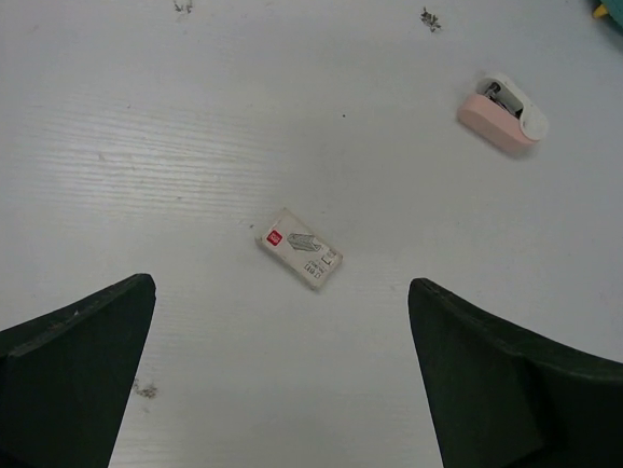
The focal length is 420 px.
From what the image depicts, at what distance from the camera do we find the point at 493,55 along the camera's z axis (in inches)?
14.23

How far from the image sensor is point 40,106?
27.5cm

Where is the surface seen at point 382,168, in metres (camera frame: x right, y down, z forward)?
(0.054, -0.050, 0.325)

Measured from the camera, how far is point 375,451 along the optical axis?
29.8cm

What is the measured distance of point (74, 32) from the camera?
28.6 cm

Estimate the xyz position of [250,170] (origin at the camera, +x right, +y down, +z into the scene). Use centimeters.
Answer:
(-4.4, -4.5, 30.2)

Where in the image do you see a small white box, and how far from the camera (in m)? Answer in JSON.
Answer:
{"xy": [299, 248], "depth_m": 0.288}

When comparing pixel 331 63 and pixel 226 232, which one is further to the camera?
pixel 331 63

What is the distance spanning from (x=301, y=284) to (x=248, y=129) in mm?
118

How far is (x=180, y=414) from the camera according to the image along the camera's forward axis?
27.2cm

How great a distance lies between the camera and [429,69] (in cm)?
34.6

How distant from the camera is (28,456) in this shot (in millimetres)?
79

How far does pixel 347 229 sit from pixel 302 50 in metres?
0.142

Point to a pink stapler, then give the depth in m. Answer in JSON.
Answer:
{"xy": [503, 111], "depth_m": 0.329}

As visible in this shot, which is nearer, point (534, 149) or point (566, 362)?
point (566, 362)

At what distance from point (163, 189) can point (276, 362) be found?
0.469 feet

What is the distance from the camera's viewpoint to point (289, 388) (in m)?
0.290

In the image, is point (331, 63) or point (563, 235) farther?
point (563, 235)

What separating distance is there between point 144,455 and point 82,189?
0.587 feet
